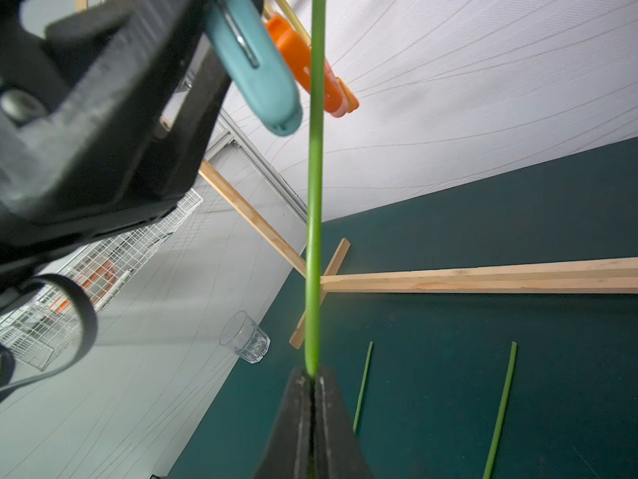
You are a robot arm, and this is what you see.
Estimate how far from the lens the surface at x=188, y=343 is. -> 26.3 inches
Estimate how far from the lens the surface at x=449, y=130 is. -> 20.9 inches
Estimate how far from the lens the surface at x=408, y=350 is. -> 15.7 inches
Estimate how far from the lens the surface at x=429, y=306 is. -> 16.8 inches
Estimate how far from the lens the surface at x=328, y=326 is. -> 21.3 inches
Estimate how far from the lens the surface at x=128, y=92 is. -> 2.4 inches
